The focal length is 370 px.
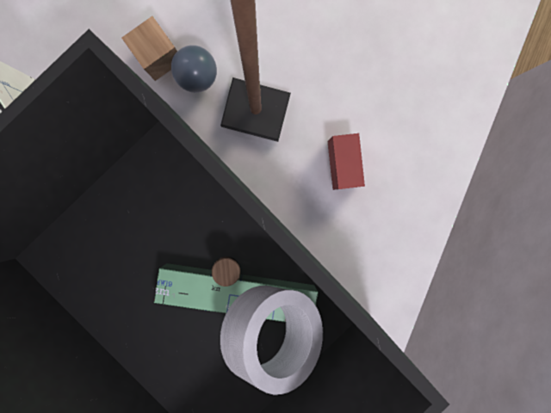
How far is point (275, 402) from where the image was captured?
0.496m

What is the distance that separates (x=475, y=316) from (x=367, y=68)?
46.4 cm

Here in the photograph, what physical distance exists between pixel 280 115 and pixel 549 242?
0.439 metres

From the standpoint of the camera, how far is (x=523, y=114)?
72.8 cm

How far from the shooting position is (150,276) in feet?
1.632

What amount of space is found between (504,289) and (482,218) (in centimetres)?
17.5

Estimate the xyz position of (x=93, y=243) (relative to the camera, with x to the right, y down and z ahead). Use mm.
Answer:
(-244, 49, 495)

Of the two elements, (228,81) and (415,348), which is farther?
(415,348)

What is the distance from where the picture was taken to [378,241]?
0.507 m

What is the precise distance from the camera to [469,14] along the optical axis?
1.650 feet

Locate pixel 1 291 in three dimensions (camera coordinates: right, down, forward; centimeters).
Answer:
(-31.9, 9.9, 43.0)

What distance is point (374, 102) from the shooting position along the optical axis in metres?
0.503

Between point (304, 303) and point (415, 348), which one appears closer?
point (304, 303)

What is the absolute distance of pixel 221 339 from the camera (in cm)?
40.0

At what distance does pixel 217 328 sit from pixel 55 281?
225mm

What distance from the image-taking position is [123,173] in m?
0.493

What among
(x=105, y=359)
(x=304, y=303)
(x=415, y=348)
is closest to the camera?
(x=304, y=303)

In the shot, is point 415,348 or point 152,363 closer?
point 152,363

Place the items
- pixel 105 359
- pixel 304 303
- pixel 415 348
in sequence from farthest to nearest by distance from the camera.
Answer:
1. pixel 415 348
2. pixel 105 359
3. pixel 304 303

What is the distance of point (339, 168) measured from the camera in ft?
1.515

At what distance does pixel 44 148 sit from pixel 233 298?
0.264 metres

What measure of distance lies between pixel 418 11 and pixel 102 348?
624 millimetres

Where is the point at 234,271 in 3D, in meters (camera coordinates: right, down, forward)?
(-0.049, 0.077, 0.440)
